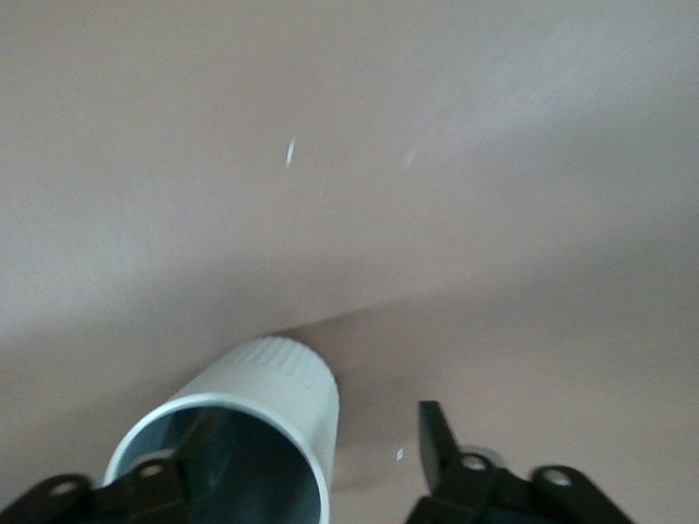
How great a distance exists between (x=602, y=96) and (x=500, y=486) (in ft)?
0.635

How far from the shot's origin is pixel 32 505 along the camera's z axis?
0.314 feet

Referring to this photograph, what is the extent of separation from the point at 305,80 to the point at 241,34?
0.129 feet

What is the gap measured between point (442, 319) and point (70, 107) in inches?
9.04

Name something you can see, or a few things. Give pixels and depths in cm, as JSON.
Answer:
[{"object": "cup", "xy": [282, 403], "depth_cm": 16.2}]

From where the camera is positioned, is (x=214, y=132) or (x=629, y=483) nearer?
(x=214, y=132)

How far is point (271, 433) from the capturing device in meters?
0.219

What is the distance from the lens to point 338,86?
8.43 inches

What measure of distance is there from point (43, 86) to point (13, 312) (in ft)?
0.422

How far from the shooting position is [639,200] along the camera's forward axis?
0.216 metres

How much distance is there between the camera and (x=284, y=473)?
0.206m

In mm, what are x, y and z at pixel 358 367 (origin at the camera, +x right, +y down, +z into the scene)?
(4, 58, 238)

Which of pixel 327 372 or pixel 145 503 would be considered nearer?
pixel 145 503

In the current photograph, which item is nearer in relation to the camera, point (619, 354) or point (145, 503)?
point (145, 503)

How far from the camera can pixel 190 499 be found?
0.114 m

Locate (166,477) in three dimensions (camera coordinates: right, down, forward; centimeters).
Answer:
(-4.7, 5.5, 10.7)

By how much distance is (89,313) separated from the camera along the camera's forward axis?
241 mm

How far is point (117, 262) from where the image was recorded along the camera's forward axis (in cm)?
23.5
